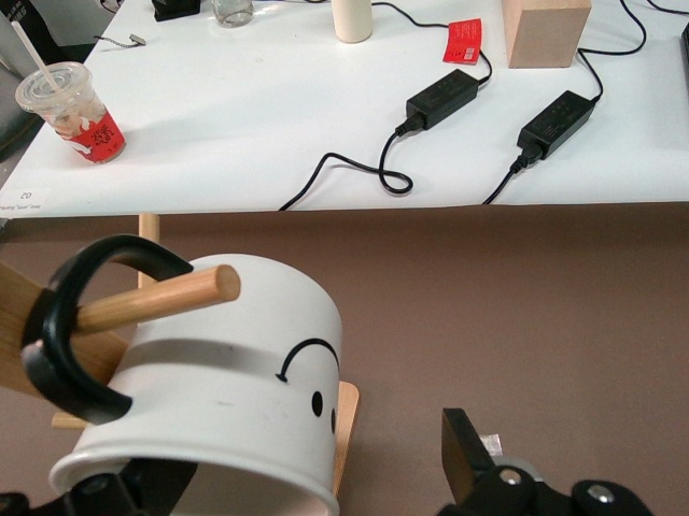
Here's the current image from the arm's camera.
Question: Depth-wise, the surface at (596, 86) or the surface at (169, 389): which comes first? Answer in a sentence.
Answer: The surface at (169, 389) is closest.

Question: Which one's nearer, the surface at (474, 90) or the black handle? Answer in a sentence. Write "not visible" for anything that's not in the picture.
Answer: The closer one is the black handle.

Question: How far is the surface at (427, 68) from me, looking through this camera? Tell me briefly.
Answer: Depth: 66.5 cm.

